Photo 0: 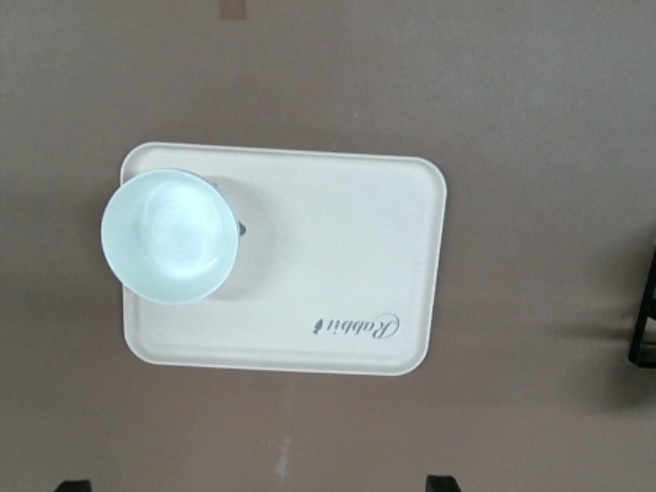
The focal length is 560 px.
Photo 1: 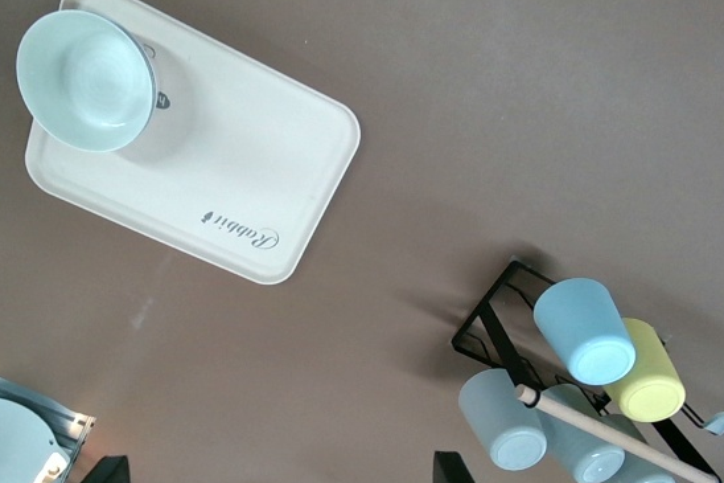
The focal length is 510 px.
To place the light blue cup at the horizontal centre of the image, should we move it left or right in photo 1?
Left.

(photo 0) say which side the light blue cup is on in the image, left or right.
Left.

